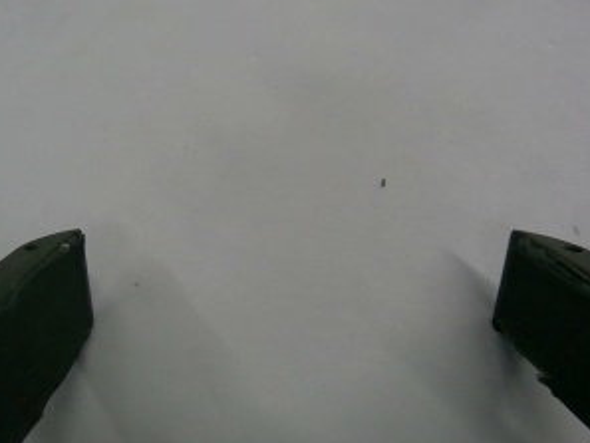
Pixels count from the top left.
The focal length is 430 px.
<question>please estimate depth for pixel (x=96, y=8)
(in cm)</question>
<answer>Looks like 13.9 centimetres.</answer>
<question>Calculate the distance from pixel (x=140, y=382) to pixel (x=96, y=8). (in cm)</question>
<answer>About 12.2 centimetres, straight-line.</answer>
<question>How far back from the lens is pixel (x=140, y=382)? (in cm)</question>
<answer>Somewhere near 8.8 centimetres.</answer>
<question>Could you tell me how far apart pixel (x=453, y=275) and pixel (x=475, y=400) really are? (in cm)</question>
<answer>Estimated: 2.8 centimetres.</answer>
<question>Which object has the greater depth, pixel (x=106, y=26) or pixel (x=245, y=302)?</question>
<answer>Pixel (x=106, y=26) is farther.</answer>
<question>Camera distance of pixel (x=418, y=291)? (in cm)</question>
<answer>Roughly 10.3 centimetres.</answer>
